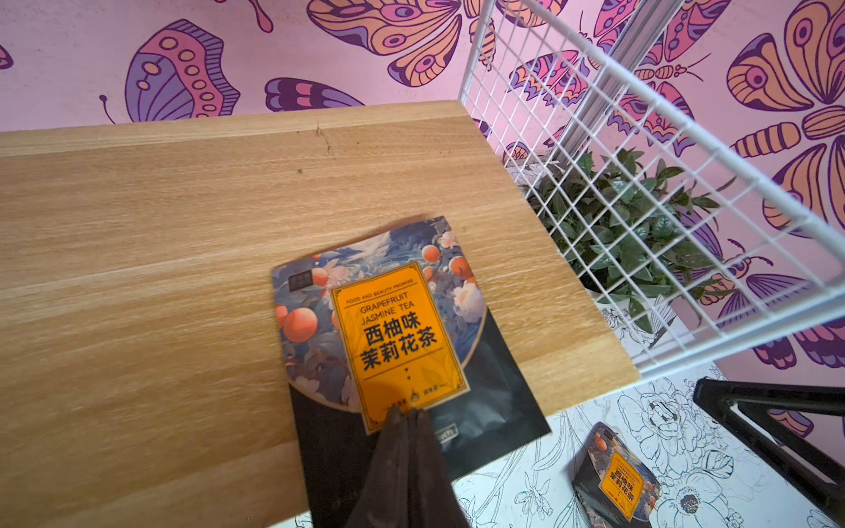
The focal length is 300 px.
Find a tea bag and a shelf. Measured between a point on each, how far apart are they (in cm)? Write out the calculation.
Tea bag: at (388, 319), depth ≈ 10.8 cm
Shelf: at (183, 218), depth ≈ 13.9 cm
Difference across the image ≈ 10.6 cm
Depth difference = 13.9 − 10.8 = 3.1 cm
Straight-line distance = √(difference across the image² + depth difference²) = √(10.6² + 3.1²) = 11.0 cm
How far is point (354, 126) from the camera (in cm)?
18.9
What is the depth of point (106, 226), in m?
0.133
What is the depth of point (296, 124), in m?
0.184
